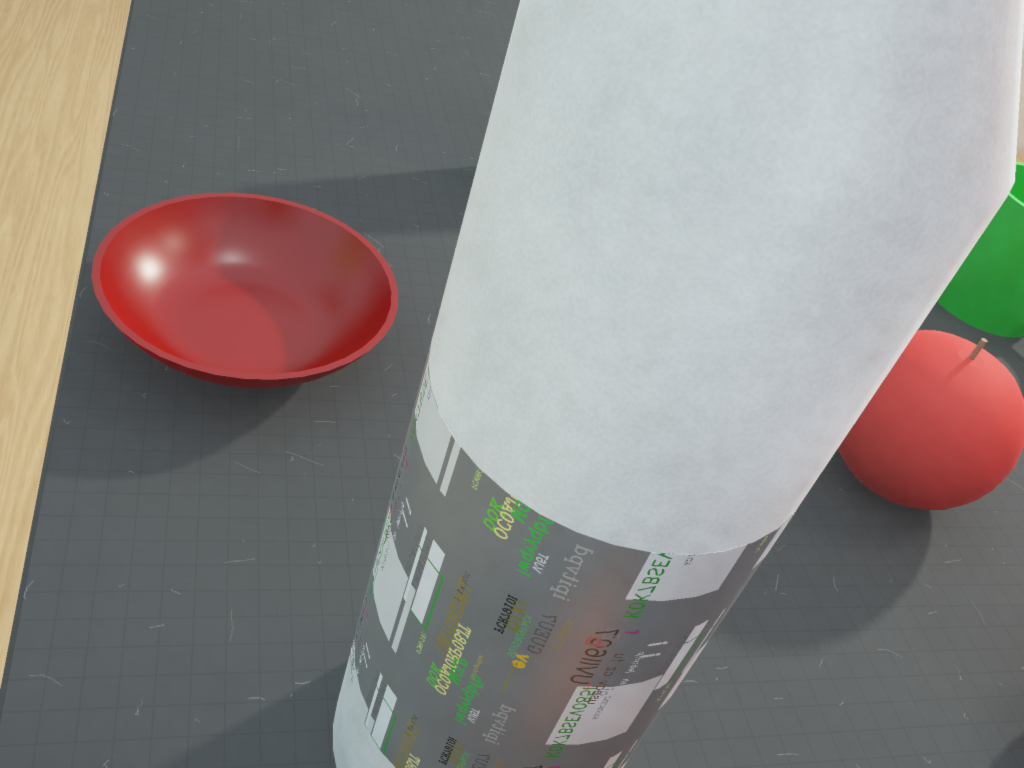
Say whether the bowl at pixel (244, 289) sits closer to the lens than the spot at (79, 412) does.
No
What's the length of the vector from the bowl at pixel (244, 289) to the spot at (79, 412)? [centimeters]
9.7
Camera-to-spot at (646, 601) range? [centimeters]
20.2
Which sits further from the lens, the spot at (420, 698) or the spot at (227, 185)?
spot at (227, 185)
what depth is the spot at (911, 126) at
[centimeters]
13.9
Report the depth value at the spot at (369, 619). [centimeters]
26.2
In this image, is the spot at (477, 687) over 12 centimetres away from the camera?
Yes
